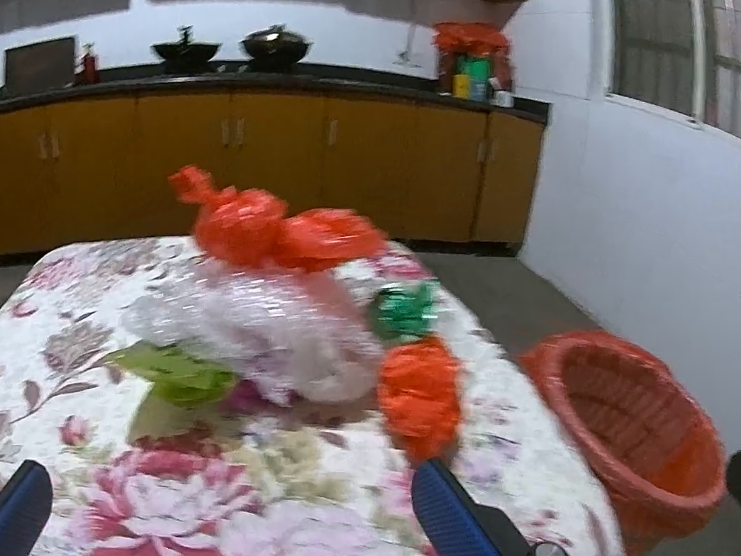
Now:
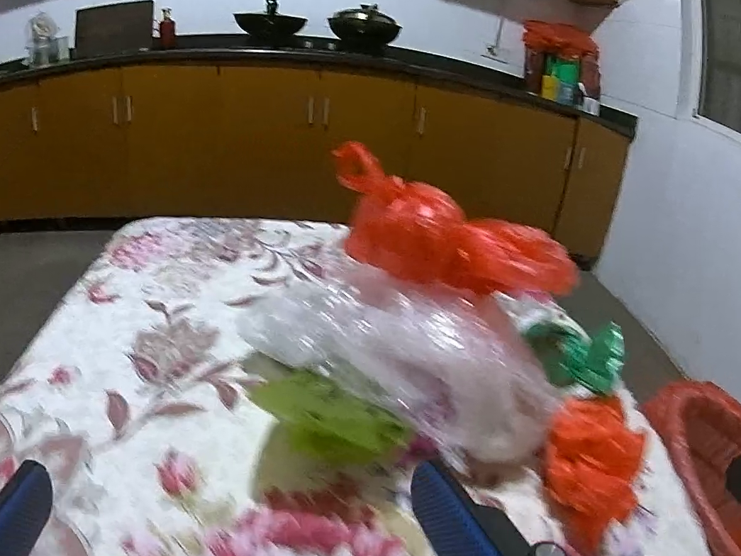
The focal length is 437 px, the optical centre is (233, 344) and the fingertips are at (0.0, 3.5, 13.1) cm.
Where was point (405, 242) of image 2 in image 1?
[231, 236]
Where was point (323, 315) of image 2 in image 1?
[170, 300]
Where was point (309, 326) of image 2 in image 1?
[162, 311]
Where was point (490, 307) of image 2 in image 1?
[316, 279]
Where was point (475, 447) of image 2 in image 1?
[306, 390]
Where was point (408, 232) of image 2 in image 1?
[230, 228]
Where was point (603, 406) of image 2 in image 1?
[424, 346]
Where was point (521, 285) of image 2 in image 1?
[337, 257]
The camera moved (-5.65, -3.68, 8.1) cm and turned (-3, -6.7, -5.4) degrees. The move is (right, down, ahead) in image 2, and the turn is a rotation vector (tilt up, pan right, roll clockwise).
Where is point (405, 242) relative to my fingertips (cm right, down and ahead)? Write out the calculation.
Same point in image 1: (231, 236)
Lens distortion: too large to triangulate
Depth ≈ 23.1 cm
Right of the camera ≈ 9.8 cm
Down from the camera ≈ -5.8 cm
Offset = (right, down, depth) − fingertips = (9.8, -5.8, 23.1) − (0.0, 3.5, 13.1) = (9.8, -9.3, 10.0) cm
Would closing now pinch that exact spot? no
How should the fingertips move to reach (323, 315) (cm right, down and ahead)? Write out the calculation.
Same point in image 1: (170, 300)
Lens distortion: small
Without the rotation = (170, 300) rotated by (3, 6.7, 5.4) degrees = (227, 274)
Parallax in x = 227 − 323 = -96 px
Pixels from centre = 227 − 233 = -6 px
Depth = (focal length × move right − pixels from centre × move ahead) ÷ parallax = (437 × (-5.65) − (-6) × 8.1) ÷ (-96) = (-2469.05 − (-48.6)) ÷ (-96) = -2420.45 ÷ (-96) = 25.2 cm
Right of the camera = (x − centre x) × depth ÷ focal length = (323 − 233) × 25.2 ÷ 437 = 5.2 cm
Down from the camera = (y − centre y) × depth ÷ focal length = (315 − 344) × 25.2 ÷ 437 = -1.7 cm
Offset = (right, down, depth) − fingertips = (5.2, -1.7, 25.2) − (0.0, 3.5, 13.1) = (5.2, -5.2, 12.1) cm
Would closing now pinch that exact spot? no
